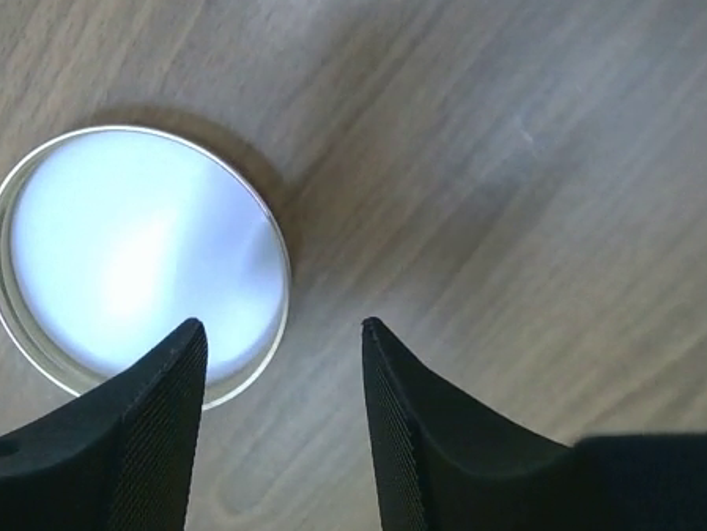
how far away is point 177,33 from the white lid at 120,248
62 mm.
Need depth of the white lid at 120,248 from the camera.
172 mm.
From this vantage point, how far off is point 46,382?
189 mm.
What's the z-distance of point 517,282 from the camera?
173 mm.
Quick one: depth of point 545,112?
156 mm.
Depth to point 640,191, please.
163 mm.
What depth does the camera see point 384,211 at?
166 mm.
